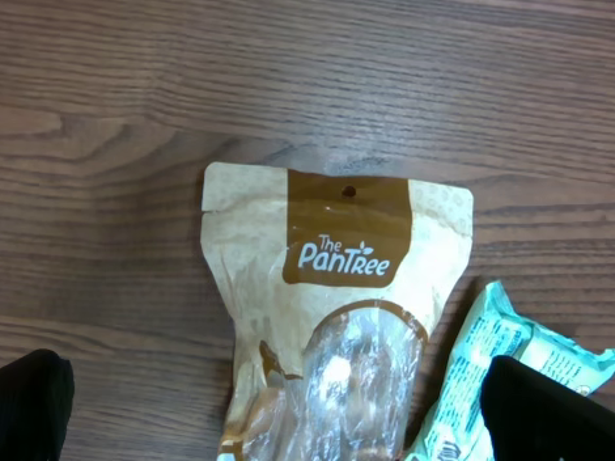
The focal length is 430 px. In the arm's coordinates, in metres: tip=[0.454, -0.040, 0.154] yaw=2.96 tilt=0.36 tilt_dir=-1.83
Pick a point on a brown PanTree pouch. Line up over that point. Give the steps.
Brown PanTree pouch: at (342, 291)
Going straight down, the gripper lands at: (262, 272)
Gap right in the picture ≈ 0.043 m
Gap up in the picture ≈ -0.013 m
Picture right, in the arm's axes = (cos(yaw), sin(yaw)) = (cos(2.96), sin(2.96)) = (-0.984, 0.181)
Picture up, in the arm's axes = (-sin(yaw), cos(yaw)) = (-0.181, -0.984)
Move = gap right × picture right + gap up × picture up = 0.043 × (-0.984, 0.181) + (-0.013) × (-0.181, -0.984) = (-0.040, 0.021) m
New position = tip + move = (0.454, -0.040) + (-0.040, 0.021) = (0.414, -0.019) m
Length of the move = √((-0.040)² + 0.021²) = 0.045 m
Already lined up (within 0.02 m)? 0.045 ≥ 0.02, so no
